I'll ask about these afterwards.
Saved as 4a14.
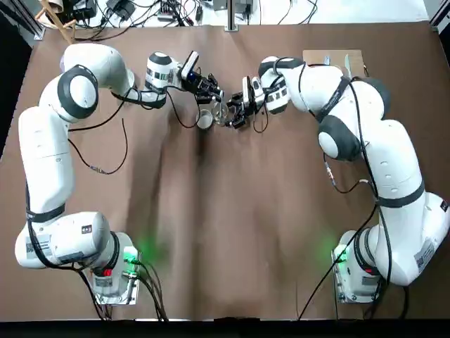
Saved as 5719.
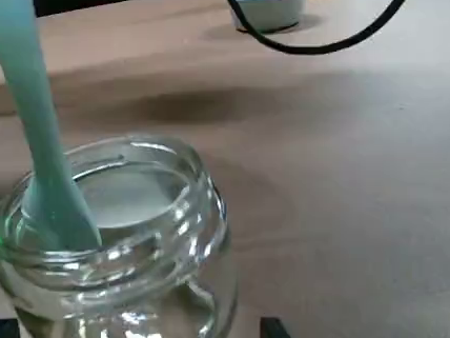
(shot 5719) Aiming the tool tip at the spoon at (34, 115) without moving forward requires 3 cm to the left and 8 cm up.
